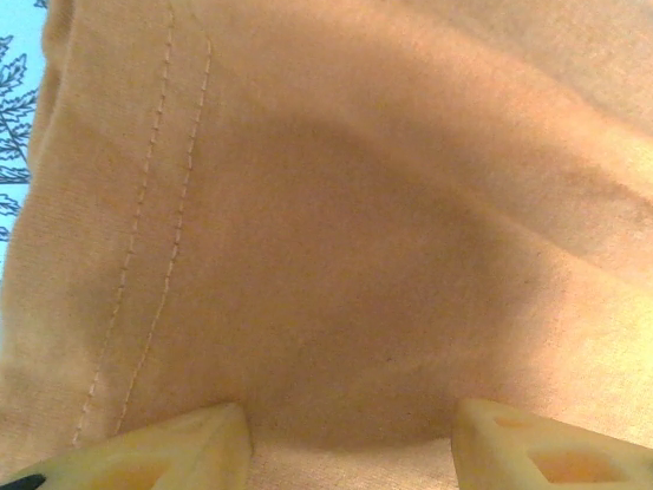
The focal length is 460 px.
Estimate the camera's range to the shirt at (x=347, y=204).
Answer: Looks like 0.09 m.
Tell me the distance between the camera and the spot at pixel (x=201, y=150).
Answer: Approximately 0.09 m.
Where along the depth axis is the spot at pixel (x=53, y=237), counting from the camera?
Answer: Maybe 0.08 m.
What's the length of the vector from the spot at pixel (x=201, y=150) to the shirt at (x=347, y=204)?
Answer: Straight line: 0.03 m.
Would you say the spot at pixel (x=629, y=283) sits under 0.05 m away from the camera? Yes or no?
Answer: no
